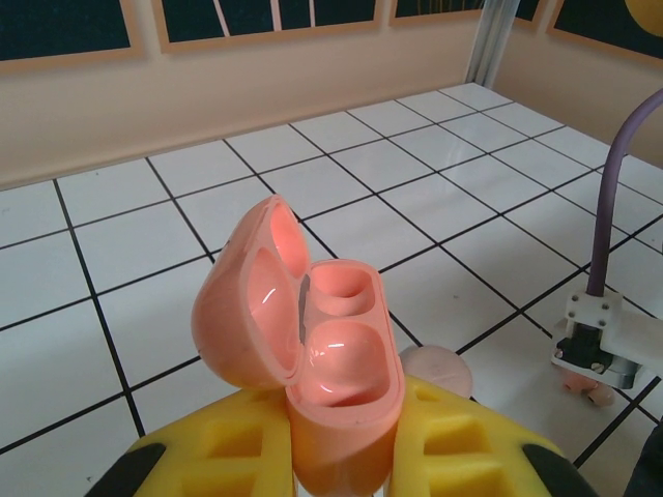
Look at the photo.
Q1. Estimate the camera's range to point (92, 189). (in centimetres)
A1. Looks like 44.1 centimetres.

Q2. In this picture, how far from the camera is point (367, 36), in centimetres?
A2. Roughly 62.5 centimetres from the viewpoint.

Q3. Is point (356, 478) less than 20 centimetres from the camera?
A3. Yep.

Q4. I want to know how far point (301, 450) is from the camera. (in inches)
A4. I'd say 2.8 inches.

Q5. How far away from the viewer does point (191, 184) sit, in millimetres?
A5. 460 millimetres.

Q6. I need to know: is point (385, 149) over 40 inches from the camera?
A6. Nope.

